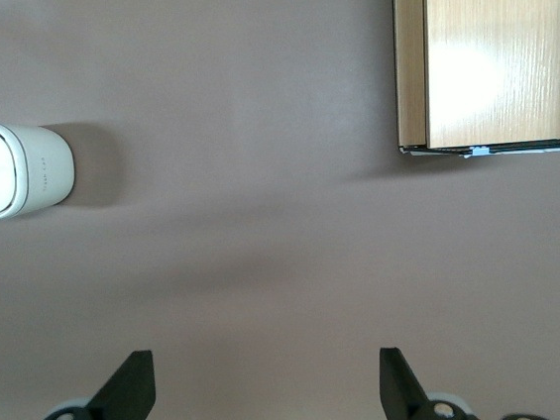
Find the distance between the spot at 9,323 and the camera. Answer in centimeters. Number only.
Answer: 68.7
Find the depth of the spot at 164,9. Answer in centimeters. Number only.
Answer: 58.4
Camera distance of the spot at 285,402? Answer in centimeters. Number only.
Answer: 68.1
